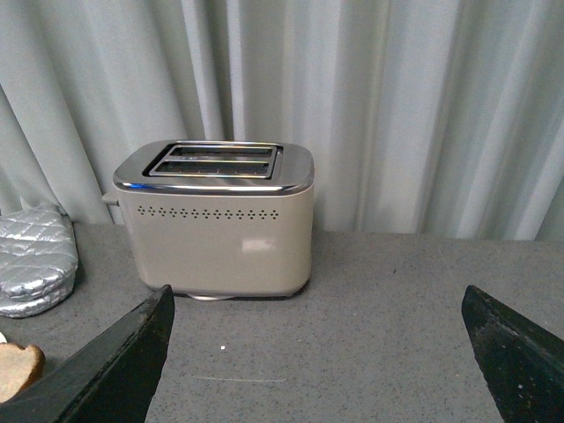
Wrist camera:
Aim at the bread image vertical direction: down
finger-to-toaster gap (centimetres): 32.1
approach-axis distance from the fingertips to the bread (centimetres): 15.8
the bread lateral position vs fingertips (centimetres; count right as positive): -27.8
